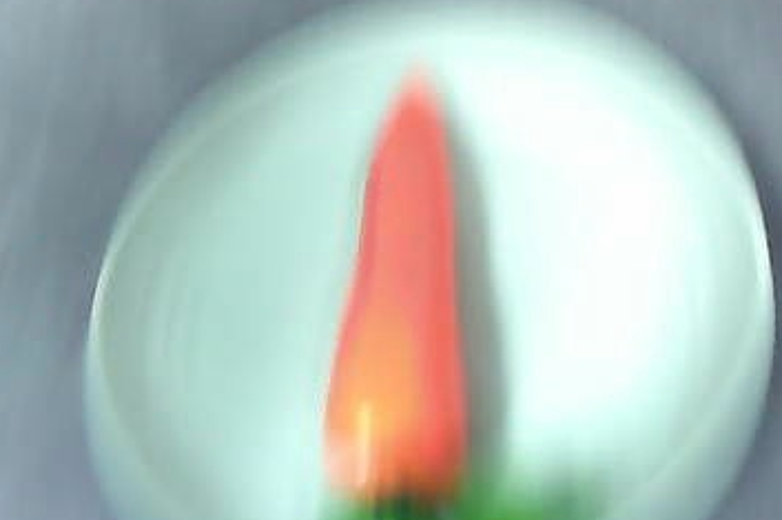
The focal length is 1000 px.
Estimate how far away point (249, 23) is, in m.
0.368
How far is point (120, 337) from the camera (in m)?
0.347
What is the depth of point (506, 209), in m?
0.310
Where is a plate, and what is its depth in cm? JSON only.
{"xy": [616, 257], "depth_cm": 29.0}
